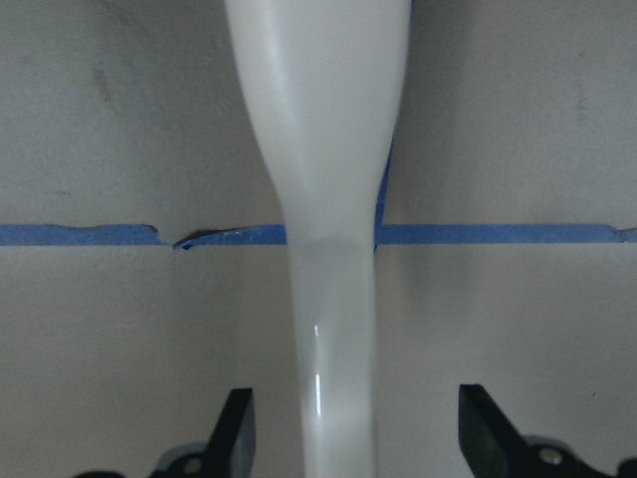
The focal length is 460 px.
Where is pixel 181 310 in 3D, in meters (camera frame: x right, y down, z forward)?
(-0.061, 0.031, 0.206)

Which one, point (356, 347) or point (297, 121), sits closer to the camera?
point (297, 121)

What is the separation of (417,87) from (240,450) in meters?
0.124

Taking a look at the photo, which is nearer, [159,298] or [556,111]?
[556,111]

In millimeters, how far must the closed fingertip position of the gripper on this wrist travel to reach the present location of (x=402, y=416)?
119

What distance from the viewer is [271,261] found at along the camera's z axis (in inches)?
7.64

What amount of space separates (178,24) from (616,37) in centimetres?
14.0

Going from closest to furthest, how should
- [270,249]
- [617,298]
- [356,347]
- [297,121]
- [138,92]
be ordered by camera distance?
[297,121], [356,347], [138,92], [270,249], [617,298]

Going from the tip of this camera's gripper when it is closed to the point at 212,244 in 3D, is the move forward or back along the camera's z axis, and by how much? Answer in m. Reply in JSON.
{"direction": "forward", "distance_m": 0.026}

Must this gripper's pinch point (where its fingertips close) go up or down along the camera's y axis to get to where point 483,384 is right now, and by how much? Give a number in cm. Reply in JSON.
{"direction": "down", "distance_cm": 2.2}

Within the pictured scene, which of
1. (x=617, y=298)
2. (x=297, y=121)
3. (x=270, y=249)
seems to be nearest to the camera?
(x=297, y=121)

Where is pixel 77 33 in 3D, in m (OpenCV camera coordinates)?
(-0.073, -0.062, 0.138)

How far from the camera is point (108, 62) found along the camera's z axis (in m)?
0.144

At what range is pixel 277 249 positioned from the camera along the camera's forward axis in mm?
191

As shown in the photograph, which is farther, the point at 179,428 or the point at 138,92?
the point at 179,428

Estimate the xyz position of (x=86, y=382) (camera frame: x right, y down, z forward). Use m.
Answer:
(-0.116, 0.071, 0.229)

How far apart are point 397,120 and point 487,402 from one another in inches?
3.76

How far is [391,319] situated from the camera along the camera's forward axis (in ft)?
0.717

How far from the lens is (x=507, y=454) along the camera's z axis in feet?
0.371

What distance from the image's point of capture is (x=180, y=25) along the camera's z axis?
13.9 centimetres

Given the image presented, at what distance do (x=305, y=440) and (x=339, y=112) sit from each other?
0.317 ft

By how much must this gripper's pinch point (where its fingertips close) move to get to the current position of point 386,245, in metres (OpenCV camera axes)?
(0.016, -0.056, 0.032)

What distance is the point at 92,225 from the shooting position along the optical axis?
0.582ft

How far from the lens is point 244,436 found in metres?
0.132

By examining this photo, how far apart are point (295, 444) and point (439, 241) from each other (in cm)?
16.0

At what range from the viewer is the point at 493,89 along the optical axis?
15.7 centimetres

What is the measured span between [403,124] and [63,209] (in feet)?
0.423
